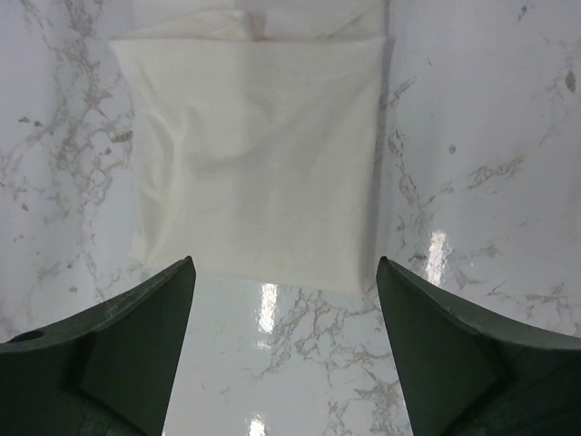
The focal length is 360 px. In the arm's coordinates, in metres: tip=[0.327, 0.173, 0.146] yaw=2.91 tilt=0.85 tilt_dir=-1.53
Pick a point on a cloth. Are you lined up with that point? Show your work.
Cloth: pixel (257, 113)
Spot straight below the gripper: (337, 235)
Error right in the picture: about -0.066 m
Error up in the picture: about 0.100 m
Picture right, in the arm's axes = (cos(yaw), sin(yaw)) = (cos(2.91), sin(2.91)) = (-0.973, 0.230)
Picture up, in the arm's axes = (-sin(yaw), cos(yaw)) = (-0.230, -0.973)
Move = error right * picture right + error up * picture up = -0.066 * (-0.973, 0.230) + 0.100 * (-0.230, -0.973) = (0.041, -0.112) m
Goal = tip + move = (0.327, 0.173) + (0.041, -0.112) = (0.368, 0.061) m
Length of the move = sqrt(0.041^2 + (-0.112)^2) = 0.119 m
Lined up (within 0.02 m)? 0.119 >= 0.02, so no
